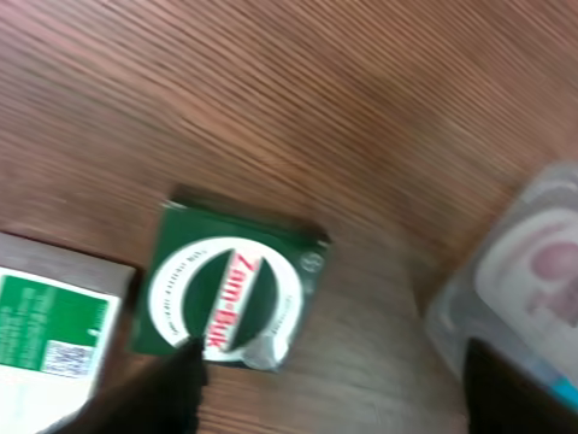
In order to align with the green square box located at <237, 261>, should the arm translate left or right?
Left.
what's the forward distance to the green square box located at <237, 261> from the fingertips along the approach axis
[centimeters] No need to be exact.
5 cm.
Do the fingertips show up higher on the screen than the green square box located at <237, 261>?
No.
